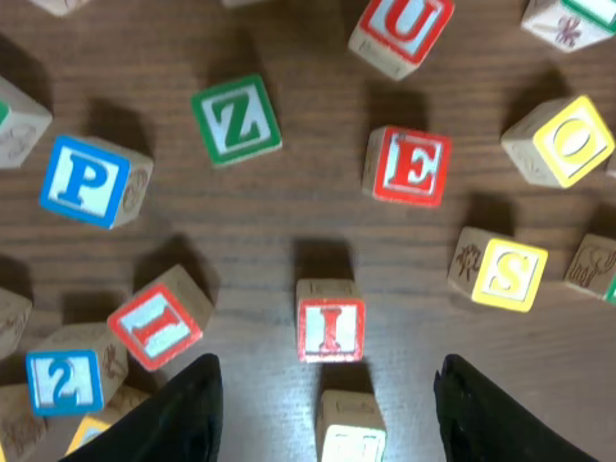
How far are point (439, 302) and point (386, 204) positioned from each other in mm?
60

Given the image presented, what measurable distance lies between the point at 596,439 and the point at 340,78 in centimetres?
25.4

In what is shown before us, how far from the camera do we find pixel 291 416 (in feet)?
0.740

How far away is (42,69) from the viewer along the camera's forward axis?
18.9 centimetres

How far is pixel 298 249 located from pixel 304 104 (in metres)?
0.070

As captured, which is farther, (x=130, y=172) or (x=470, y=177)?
(x=470, y=177)

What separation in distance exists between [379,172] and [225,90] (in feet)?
0.230

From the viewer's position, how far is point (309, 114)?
19.8 cm

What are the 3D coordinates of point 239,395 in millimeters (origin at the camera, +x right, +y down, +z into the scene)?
(-36, 87, 222)

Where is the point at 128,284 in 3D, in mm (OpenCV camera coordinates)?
(-88, 26, 208)

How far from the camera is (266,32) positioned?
0.190 meters

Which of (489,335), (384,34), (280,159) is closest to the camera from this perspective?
(384,34)

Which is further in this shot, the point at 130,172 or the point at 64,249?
the point at 64,249

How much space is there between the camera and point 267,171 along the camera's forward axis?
0.201 meters

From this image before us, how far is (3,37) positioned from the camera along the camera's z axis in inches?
7.31

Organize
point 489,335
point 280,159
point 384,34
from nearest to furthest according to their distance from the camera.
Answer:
point 384,34
point 280,159
point 489,335

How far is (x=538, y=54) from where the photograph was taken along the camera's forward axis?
197 millimetres

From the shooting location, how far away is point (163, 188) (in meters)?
0.200

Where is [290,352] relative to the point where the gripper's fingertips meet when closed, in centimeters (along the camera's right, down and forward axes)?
(-1.2, 3.0, 12.4)

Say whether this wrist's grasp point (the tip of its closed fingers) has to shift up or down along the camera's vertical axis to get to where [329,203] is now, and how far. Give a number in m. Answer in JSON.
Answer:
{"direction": "up", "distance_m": 0.047}

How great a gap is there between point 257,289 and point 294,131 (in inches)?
3.15

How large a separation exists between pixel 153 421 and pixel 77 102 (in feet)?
0.570

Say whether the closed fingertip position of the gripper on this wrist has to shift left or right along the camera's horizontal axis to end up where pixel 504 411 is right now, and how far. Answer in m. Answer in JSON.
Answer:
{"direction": "right", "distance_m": 0.029}

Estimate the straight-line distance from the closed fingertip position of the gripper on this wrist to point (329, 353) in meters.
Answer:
0.096

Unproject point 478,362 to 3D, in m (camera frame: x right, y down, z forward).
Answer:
(0.094, 0.073, 0.225)

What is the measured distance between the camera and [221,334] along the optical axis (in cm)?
21.5

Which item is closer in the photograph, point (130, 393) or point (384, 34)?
point (384, 34)
